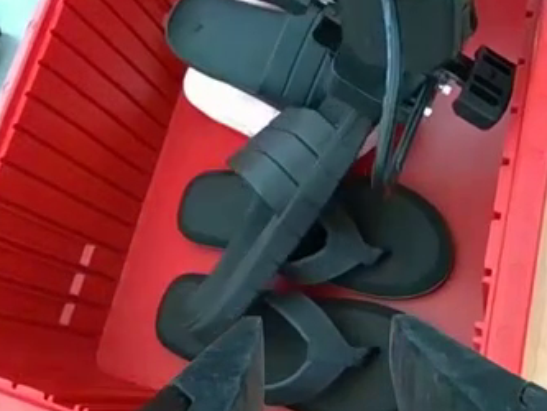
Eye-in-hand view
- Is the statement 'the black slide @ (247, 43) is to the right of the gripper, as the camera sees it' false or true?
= false
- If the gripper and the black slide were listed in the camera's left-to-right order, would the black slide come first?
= yes
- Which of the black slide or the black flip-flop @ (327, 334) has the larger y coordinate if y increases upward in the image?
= the black slide
